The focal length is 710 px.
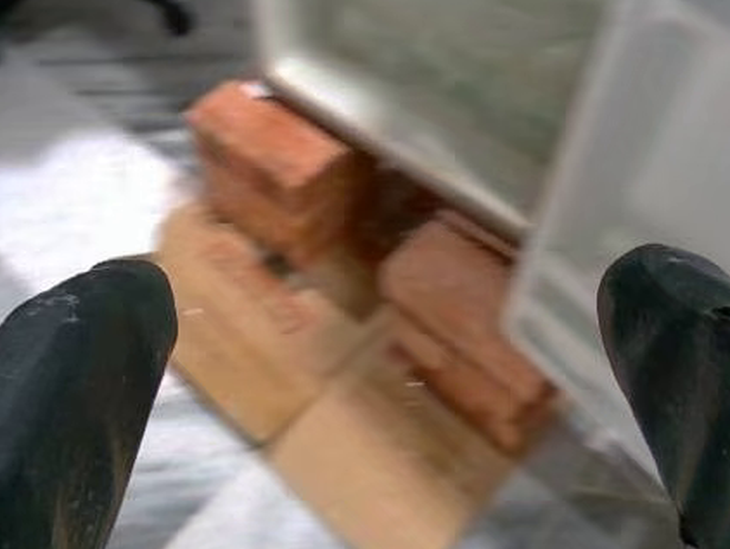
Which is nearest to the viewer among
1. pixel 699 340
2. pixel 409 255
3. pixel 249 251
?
pixel 699 340

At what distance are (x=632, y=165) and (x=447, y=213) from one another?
394 millimetres

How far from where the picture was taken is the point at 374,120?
2.632ft

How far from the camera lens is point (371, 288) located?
943mm

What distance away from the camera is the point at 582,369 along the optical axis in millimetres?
537

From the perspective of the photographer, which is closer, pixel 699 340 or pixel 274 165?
pixel 699 340

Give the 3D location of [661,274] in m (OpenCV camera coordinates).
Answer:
(0.037, 0.000, 0.088)

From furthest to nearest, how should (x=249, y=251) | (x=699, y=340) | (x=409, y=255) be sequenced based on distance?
(x=249, y=251) → (x=409, y=255) → (x=699, y=340)

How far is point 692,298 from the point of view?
0.263 ft

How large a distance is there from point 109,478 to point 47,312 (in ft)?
0.064

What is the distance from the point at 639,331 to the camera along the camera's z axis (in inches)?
3.57

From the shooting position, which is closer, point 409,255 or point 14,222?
point 409,255

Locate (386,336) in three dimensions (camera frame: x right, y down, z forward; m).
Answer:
(0.028, 0.079, 0.903)

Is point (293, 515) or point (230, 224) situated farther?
point (230, 224)

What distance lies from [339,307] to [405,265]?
18.7 cm

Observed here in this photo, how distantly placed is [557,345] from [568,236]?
0.351ft

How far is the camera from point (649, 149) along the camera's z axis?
1.271 feet

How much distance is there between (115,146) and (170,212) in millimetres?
177

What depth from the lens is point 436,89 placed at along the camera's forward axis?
811mm

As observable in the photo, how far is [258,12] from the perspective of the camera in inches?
30.83

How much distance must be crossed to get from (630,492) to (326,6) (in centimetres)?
66.7

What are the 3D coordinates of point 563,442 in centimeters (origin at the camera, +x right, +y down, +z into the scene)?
(23.3, 19.7, 83.9)

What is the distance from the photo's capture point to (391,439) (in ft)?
2.734
